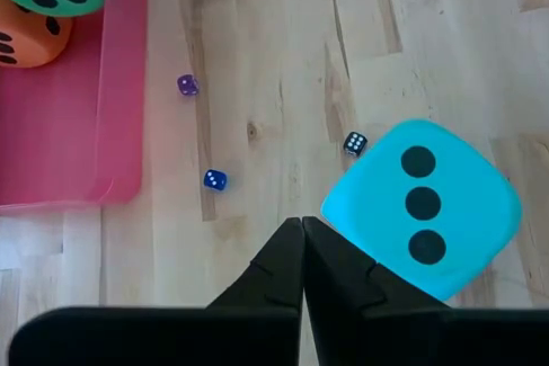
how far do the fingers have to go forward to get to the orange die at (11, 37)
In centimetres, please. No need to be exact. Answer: 24 cm ahead.
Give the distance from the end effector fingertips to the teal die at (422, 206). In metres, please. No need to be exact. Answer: roughly 0.10 m
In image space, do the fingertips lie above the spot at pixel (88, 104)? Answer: No.
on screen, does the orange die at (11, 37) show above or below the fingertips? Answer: In the photo, the orange die at (11, 37) is above the fingertips.
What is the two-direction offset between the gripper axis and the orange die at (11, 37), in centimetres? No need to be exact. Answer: Move the gripper 24 cm to the left and 5 cm up.
